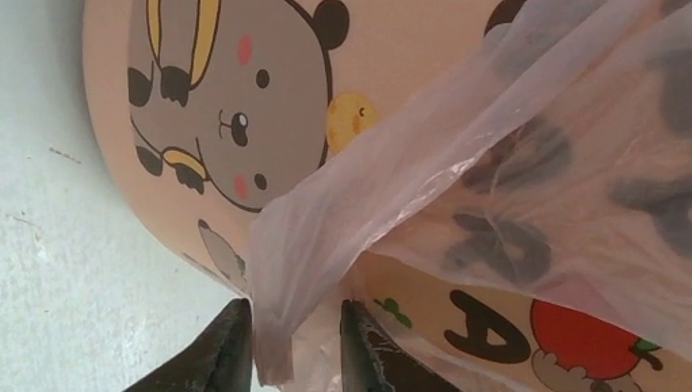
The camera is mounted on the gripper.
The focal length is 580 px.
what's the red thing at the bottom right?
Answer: It's a printed cartoon of a red fruit with a green leaf.
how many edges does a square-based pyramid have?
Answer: 8 edges
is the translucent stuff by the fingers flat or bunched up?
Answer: It's bunched up and creased.
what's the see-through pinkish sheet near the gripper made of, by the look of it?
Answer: thin plastic film
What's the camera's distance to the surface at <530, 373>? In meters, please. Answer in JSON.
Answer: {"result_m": 0.118}
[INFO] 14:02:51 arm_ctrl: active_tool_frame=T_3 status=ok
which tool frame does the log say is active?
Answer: The active tool frame is T_3.
